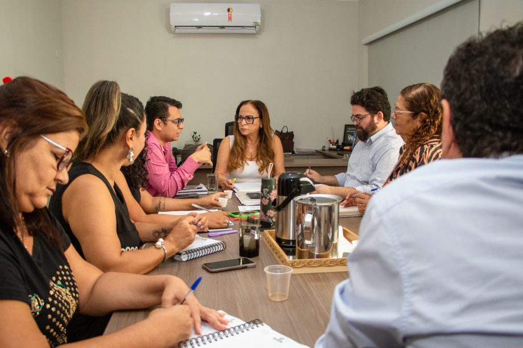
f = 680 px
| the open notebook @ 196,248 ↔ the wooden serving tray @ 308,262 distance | 0.35 metres |
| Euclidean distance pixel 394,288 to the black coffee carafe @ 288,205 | 0.88 metres |
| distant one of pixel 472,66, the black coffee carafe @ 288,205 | The black coffee carafe @ 288,205 |
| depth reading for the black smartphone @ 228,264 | 1.85 metres |
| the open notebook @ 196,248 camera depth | 1.97 metres |
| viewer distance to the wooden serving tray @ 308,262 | 1.81 metres |
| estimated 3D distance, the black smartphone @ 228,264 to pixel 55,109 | 0.65 metres |
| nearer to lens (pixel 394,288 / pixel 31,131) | Pixel 394,288 |
